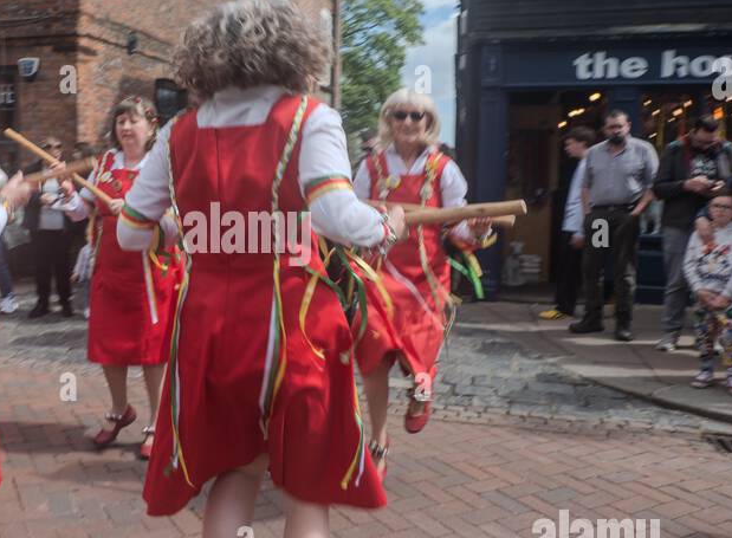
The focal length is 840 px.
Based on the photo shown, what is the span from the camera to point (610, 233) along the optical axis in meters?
8.35

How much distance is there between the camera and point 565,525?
3794mm

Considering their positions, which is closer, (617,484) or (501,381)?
(617,484)

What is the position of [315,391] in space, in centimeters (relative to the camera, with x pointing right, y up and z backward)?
(-14, -33, -224)

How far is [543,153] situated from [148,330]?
8686 mm

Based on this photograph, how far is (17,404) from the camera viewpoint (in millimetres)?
5416

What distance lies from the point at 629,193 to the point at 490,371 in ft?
8.81

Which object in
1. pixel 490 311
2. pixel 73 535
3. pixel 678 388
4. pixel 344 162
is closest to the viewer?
pixel 344 162

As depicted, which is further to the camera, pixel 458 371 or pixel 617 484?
pixel 458 371

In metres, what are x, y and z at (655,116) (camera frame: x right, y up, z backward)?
(3.38, 1.80, -10.71)

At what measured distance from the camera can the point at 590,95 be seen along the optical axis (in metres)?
11.1

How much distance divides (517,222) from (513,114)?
148cm

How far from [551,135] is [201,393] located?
10.3 metres

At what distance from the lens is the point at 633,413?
19.0 ft

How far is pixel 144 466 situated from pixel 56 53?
869cm

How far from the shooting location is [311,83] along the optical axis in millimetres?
2347

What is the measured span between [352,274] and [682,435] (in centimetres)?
350

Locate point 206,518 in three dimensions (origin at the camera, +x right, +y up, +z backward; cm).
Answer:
(-45, -69, -229)

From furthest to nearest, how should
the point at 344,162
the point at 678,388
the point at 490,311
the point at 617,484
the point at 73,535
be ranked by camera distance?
the point at 490,311, the point at 678,388, the point at 617,484, the point at 73,535, the point at 344,162

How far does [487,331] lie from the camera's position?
333 inches

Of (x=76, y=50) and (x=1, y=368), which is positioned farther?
(x=76, y=50)

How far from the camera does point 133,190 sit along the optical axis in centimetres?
252

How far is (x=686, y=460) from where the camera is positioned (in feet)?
16.1
